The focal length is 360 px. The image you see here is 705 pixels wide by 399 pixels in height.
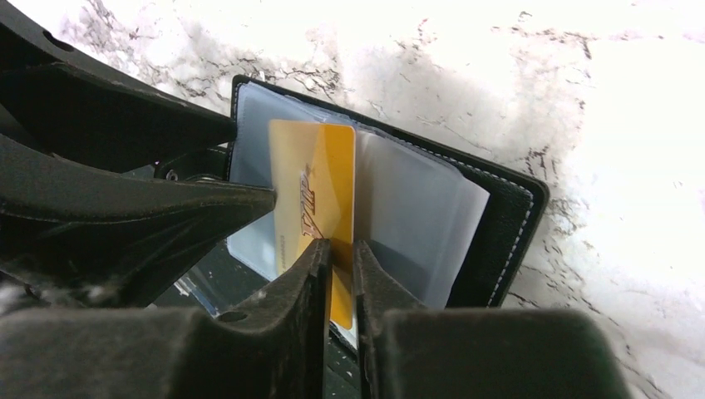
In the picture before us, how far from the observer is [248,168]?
0.185 meters

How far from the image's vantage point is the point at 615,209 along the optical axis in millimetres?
106

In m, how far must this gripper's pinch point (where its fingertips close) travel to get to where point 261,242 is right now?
0.057

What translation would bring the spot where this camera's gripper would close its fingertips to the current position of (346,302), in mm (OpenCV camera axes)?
(2, 23, 2)

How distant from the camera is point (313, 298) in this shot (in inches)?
3.59

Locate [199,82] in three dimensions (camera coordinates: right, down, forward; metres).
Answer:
(-0.089, -0.069, 0.207)

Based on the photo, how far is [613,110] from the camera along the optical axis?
0.101 m

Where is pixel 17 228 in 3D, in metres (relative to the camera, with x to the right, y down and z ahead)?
(-0.088, 0.007, 0.092)

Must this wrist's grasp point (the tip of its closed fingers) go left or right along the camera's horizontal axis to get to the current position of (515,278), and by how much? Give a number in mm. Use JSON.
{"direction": "right", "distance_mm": 62}

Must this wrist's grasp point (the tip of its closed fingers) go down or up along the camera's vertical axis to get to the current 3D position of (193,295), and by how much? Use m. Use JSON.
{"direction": "down", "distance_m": 0.050}

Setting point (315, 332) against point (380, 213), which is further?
point (380, 213)

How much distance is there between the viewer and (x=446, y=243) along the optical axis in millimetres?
131

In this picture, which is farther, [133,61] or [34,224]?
[133,61]

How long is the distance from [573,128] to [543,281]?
0.051m

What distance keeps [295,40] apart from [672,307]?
0.167m

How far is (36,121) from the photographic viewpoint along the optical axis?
0.133 m

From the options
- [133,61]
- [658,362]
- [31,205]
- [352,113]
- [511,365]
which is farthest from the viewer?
[133,61]

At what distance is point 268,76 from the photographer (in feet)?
0.573

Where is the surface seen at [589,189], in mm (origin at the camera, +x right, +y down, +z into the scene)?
(71, -4, 109)

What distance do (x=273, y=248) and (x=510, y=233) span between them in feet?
0.368

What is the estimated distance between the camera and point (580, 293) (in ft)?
0.380

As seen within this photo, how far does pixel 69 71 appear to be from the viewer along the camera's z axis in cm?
12.5

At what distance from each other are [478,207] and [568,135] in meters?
0.035

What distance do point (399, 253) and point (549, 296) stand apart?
54 millimetres

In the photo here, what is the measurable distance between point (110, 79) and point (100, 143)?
0.031 m

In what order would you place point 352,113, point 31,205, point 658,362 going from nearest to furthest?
point 31,205 < point 658,362 < point 352,113
